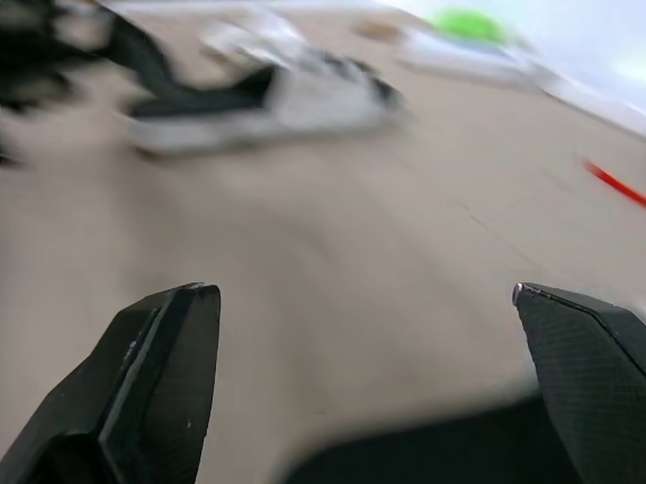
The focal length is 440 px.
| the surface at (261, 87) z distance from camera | 36.2 cm. |
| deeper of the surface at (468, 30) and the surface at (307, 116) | The surface at (468, 30). |
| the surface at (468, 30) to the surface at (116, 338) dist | 77.9 cm. |
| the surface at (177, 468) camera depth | 6.7 cm. |
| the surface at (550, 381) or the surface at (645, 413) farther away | The surface at (550, 381). |
